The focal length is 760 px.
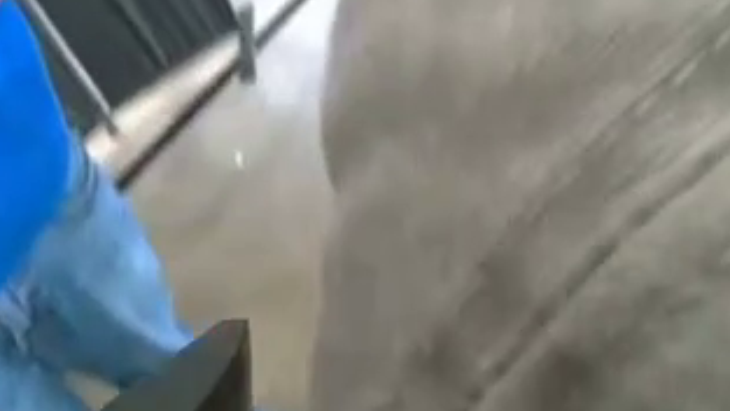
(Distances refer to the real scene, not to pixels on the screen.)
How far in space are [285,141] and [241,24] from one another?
786 millimetres

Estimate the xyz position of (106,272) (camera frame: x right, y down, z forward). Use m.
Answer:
(-0.290, 0.074, 0.826)

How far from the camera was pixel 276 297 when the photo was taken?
6.008ft

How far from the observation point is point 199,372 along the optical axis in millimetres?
84

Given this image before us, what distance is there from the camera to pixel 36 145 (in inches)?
26.36

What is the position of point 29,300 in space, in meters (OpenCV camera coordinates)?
(-0.368, 0.103, 0.799)

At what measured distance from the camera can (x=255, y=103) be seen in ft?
7.989

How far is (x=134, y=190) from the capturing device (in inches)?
89.97

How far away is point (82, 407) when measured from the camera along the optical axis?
85.1cm

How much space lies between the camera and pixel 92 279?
2.666 ft

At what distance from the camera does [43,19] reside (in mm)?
2172

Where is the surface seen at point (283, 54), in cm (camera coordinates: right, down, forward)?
(-28.3, -51.6, 258.7)

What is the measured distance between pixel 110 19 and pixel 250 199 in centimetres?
84.6

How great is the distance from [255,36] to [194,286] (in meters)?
1.163

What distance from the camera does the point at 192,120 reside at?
2.469m
